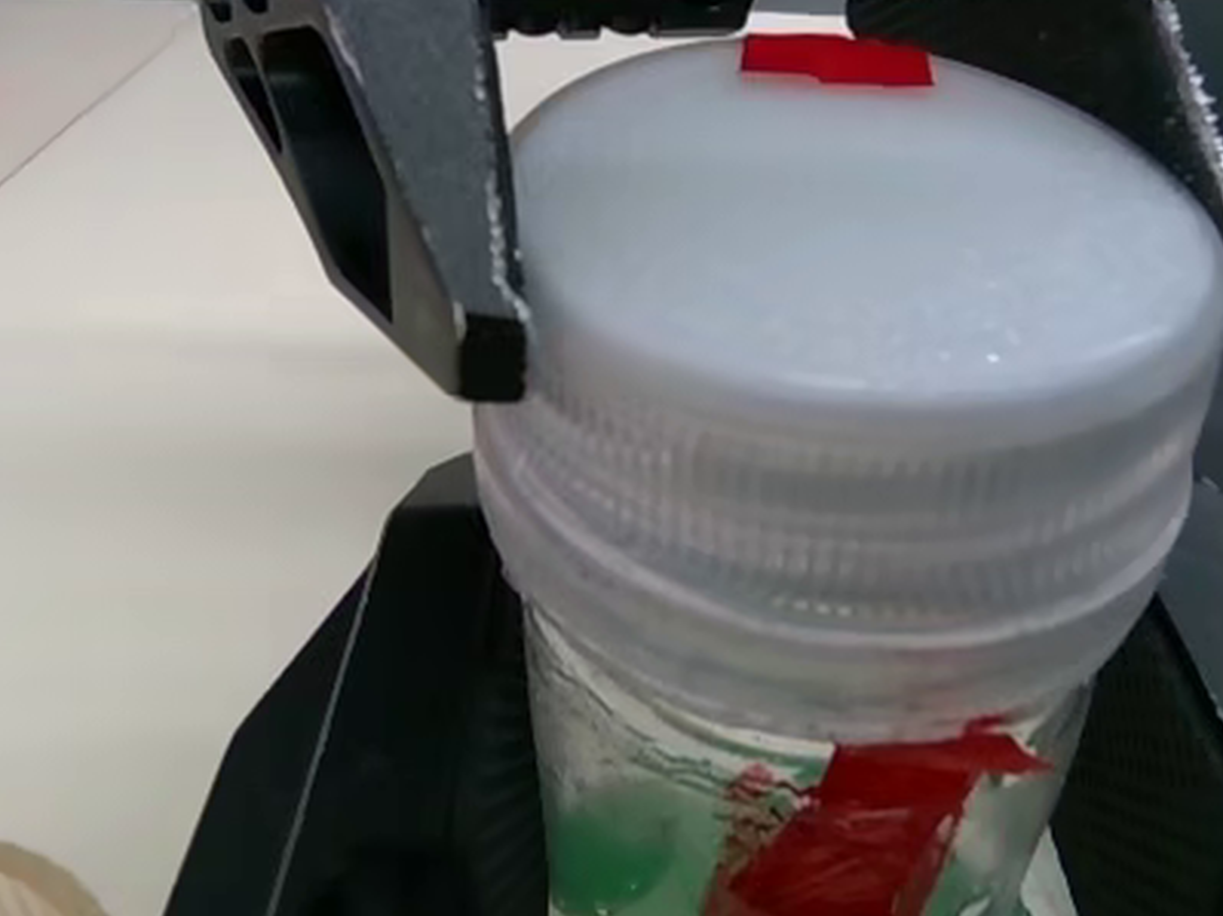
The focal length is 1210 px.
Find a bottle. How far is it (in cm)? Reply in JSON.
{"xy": [835, 485], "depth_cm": 4.9}
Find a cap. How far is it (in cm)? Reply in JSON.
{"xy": [1000, 314], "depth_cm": 5.3}
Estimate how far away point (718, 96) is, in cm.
6.9
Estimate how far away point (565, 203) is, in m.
0.063
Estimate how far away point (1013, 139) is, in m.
0.063
